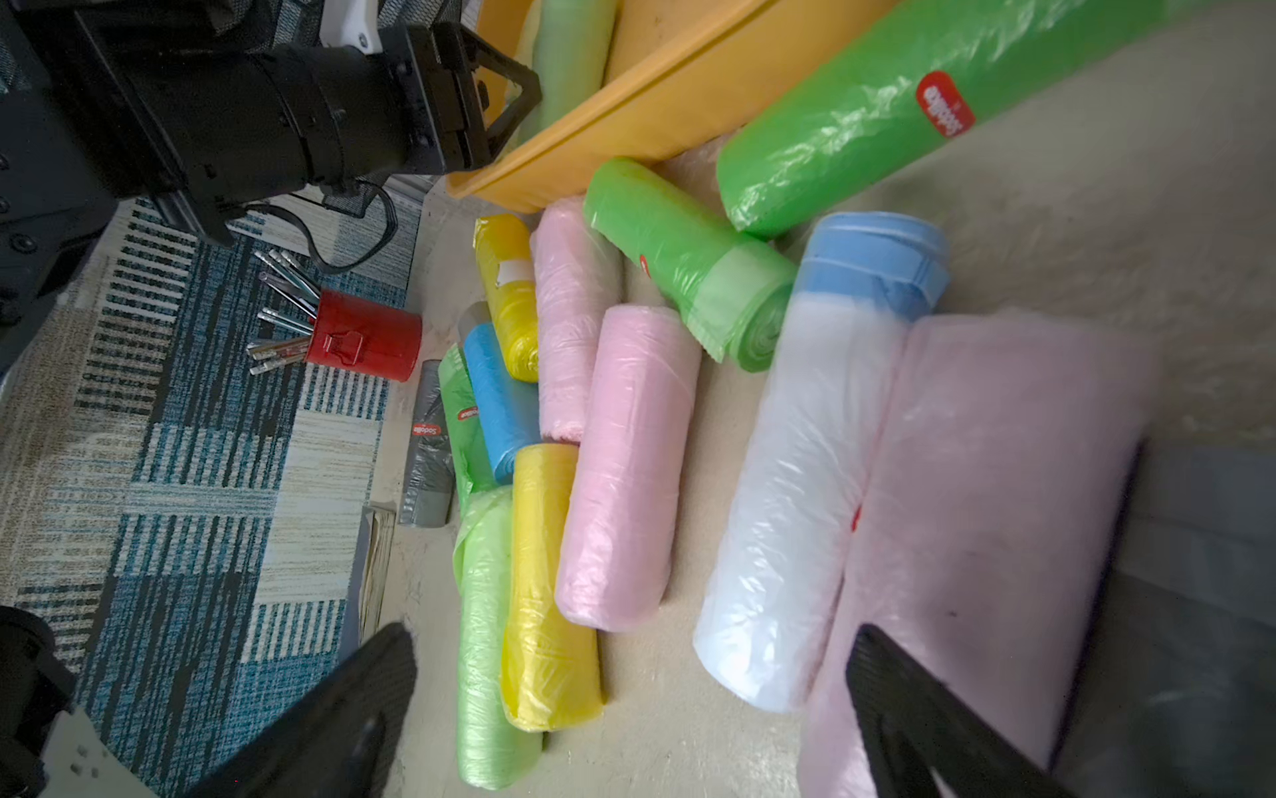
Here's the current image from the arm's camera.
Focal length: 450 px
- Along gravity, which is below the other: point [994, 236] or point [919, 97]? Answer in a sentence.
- Of point [994, 236] and point [919, 97], point [994, 236] is lower.
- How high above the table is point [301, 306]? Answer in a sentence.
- Relative to the table, the height of point [301, 306] is 131 mm.
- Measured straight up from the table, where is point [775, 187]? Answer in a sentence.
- Point [775, 187] is 34 mm above the table.
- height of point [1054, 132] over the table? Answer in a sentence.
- Measured up from the table, point [1054, 132] is at 0 mm.
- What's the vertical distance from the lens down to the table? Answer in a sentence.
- The lens's height over the table is 174 mm.
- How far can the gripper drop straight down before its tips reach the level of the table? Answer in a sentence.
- The tool tip's height over the table is 102 mm.
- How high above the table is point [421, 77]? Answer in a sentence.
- Relative to the table, the height of point [421, 77] is 130 mm.
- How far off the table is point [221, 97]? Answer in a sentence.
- Point [221, 97] is 200 mm above the table.
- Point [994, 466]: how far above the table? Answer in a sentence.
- Measured up from the table, point [994, 466] is at 46 mm.
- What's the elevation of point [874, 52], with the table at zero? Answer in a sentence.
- Measured up from the table, point [874, 52] is at 39 mm.
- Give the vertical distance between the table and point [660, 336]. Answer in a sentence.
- Measured up from the table, point [660, 336] is at 38 mm.
